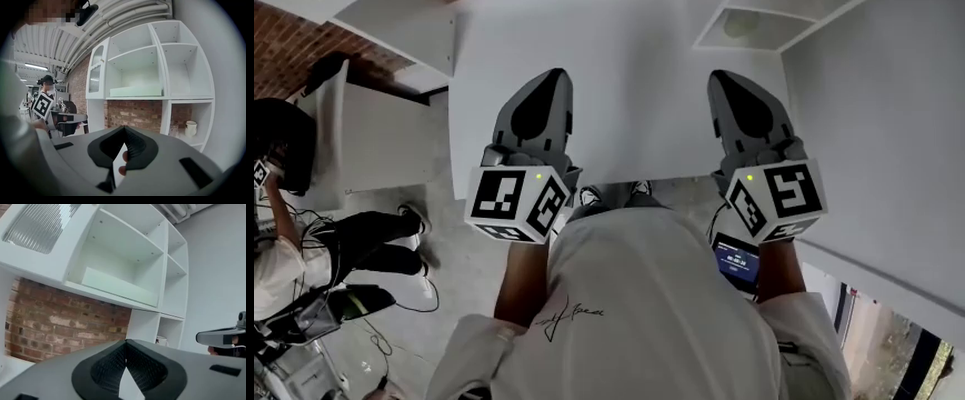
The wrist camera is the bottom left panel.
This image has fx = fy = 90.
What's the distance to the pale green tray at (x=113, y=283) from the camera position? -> 314 millimeters.
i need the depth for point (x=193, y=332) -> 750 millimeters.
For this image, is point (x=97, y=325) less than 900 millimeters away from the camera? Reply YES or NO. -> YES.
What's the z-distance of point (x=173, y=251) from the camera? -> 721 millimeters.
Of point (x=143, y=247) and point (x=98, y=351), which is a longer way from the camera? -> Point (x=143, y=247).
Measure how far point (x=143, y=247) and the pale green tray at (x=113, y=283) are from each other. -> 304 millimeters.
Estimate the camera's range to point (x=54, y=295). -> 470 millimeters.
